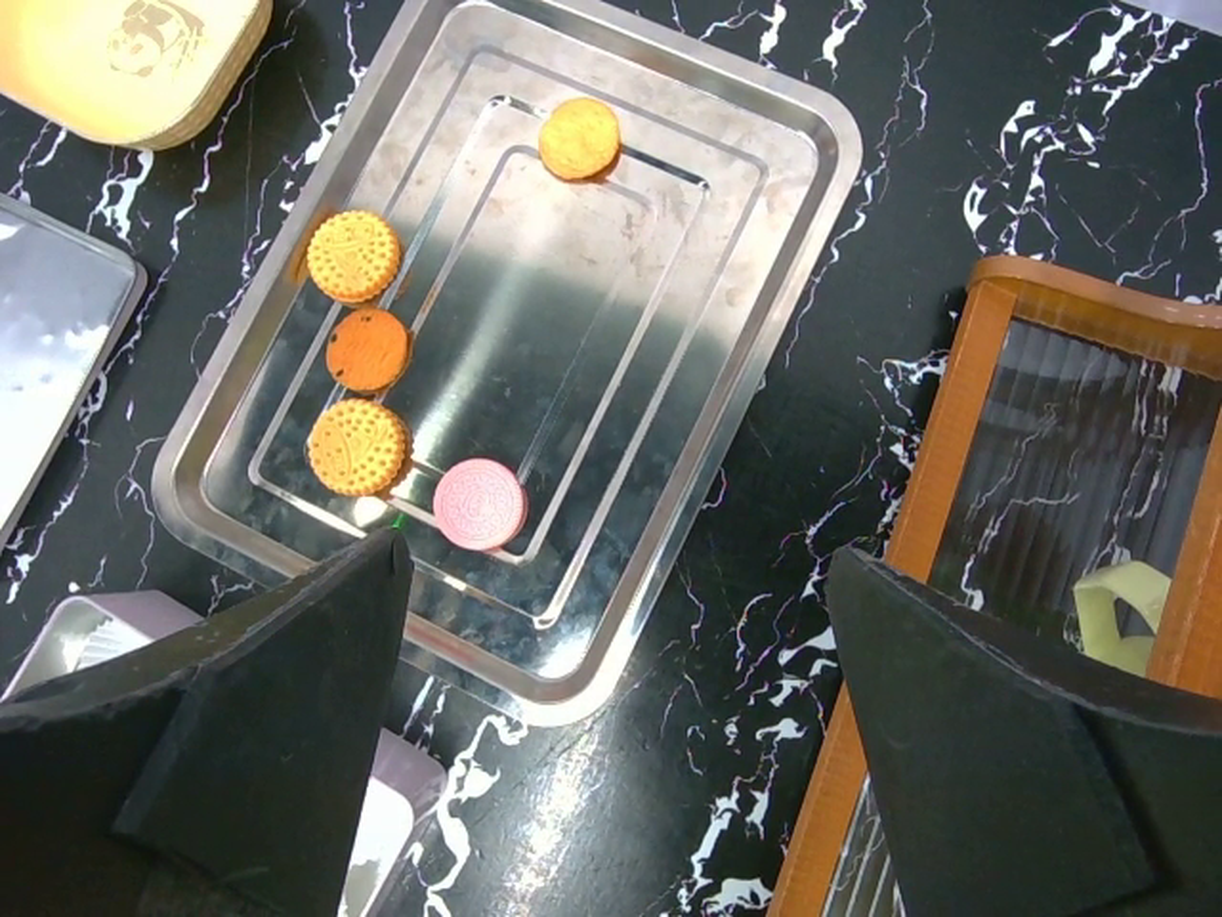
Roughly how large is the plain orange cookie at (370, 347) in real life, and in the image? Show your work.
Actual span ~ 4.4 cm
Edges: (337, 381), (398, 320)
Apparent span = sqrt((398 - 337)**2 + (381 - 320)**2) = 86 px
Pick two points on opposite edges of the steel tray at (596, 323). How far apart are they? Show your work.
Actual span ~ 25.6 cm
Edges: (291, 214), (731, 435)
Apparent span = sqrt((731 - 291)**2 + (435 - 214)**2) = 492 px
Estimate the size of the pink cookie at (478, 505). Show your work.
Actual span ~ 4.6 cm
Edges: (434, 505), (526, 505)
Apparent span = 526 - 434 = 92 px
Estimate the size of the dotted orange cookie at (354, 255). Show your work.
Actual span ~ 4.7 cm
Edges: (321, 289), (386, 224)
Apparent span = sqrt((386 - 321)**2 + (289 - 224)**2) = 92 px
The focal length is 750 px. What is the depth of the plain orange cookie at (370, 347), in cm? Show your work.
Depth = focal length * actual span / apparent span = 750 * 4.4 / 86 = 38.4 cm
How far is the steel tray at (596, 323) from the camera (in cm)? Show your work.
Depth = focal length * actual span / apparent span = 750 * 25.6 / 492 = 39.0 cm
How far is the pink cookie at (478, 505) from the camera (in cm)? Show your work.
Depth = focal length * actual span / apparent span = 750 * 4.6 / 92 = 37.5 cm
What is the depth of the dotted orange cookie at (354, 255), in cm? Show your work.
Depth = focal length * actual span / apparent span = 750 * 4.7 / 92 = 38.3 cm
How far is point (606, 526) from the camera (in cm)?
37.2
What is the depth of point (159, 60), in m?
0.413
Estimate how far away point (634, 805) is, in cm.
35.7
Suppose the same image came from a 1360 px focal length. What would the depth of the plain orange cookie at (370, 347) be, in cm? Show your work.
Depth = focal length * actual span / apparent span = 1360 * 4.4 / 86 = 69.6 cm
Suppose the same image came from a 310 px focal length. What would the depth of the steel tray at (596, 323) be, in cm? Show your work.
Depth = focal length * actual span / apparent span = 310 * 25.6 / 492 = 16.1 cm
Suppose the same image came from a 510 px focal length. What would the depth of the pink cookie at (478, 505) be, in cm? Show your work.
Depth = focal length * actual span / apparent span = 510 * 4.6 / 92 = 25.5 cm
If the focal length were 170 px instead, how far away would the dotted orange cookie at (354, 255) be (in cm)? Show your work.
Depth = focal length * actual span / apparent span = 170 * 4.7 / 92 = 8.7 cm
